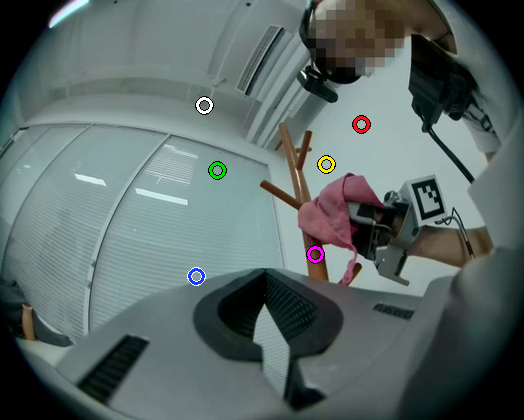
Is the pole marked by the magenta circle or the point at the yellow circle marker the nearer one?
pole marked by the magenta circle
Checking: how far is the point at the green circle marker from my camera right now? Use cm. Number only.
88.2
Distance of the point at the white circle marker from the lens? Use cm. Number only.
122.9
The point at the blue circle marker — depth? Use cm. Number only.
50.4
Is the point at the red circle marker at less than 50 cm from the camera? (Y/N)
N
